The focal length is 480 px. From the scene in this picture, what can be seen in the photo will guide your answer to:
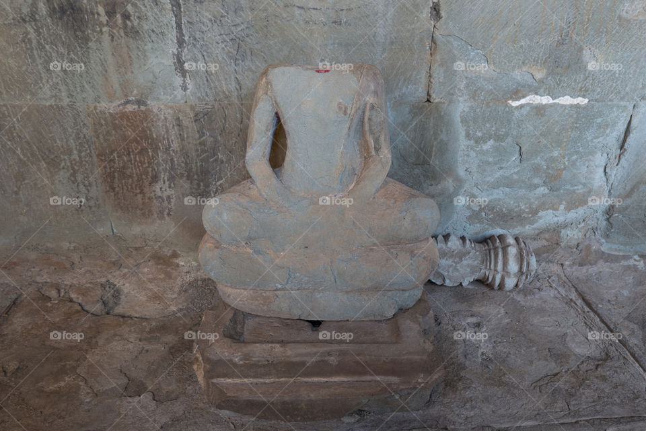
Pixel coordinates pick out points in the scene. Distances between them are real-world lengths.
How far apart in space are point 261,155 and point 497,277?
5.78ft

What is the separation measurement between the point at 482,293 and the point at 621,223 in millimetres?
1285

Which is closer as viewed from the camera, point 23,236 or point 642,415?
point 642,415

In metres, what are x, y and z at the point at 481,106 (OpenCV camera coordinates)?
(1.09, -0.75, 3.33)

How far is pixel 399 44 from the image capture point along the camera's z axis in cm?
318

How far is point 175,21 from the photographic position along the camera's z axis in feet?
10.1

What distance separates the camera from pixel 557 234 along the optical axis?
366cm

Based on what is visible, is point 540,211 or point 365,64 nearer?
point 365,64

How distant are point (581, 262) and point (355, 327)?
203cm

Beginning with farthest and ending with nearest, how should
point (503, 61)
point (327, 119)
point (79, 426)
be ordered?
point (503, 61) → point (327, 119) → point (79, 426)

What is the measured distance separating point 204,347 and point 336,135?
51.5 inches

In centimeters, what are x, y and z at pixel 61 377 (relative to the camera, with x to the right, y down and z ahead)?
(-137, 85, 253)

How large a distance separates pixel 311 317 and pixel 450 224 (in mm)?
1514

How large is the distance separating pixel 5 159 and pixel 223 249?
1955 millimetres

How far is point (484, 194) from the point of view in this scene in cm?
356

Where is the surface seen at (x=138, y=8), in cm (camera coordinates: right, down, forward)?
(-115, -129, 303)

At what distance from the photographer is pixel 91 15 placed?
3.03 meters

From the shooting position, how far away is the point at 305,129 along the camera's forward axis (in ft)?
8.76

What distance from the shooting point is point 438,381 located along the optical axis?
247 centimetres

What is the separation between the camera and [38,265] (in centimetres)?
349

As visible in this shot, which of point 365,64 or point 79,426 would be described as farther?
point 365,64

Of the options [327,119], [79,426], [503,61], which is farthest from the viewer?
[503,61]

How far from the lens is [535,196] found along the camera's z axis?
11.7 ft
